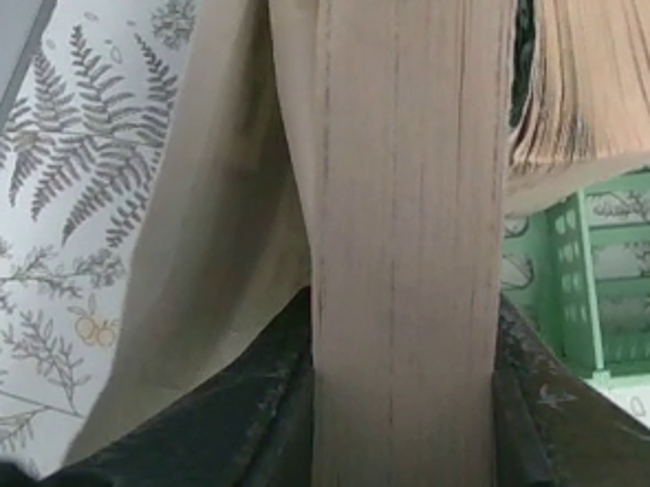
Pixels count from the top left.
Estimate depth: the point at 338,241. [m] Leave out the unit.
0.108

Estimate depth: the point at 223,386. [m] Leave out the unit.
0.103

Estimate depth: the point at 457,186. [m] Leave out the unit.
0.106

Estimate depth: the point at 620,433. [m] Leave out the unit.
0.087

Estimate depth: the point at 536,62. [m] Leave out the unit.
0.225

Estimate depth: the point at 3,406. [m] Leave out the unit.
0.450

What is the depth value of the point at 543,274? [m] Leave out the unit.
0.418

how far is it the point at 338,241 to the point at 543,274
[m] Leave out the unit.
0.325

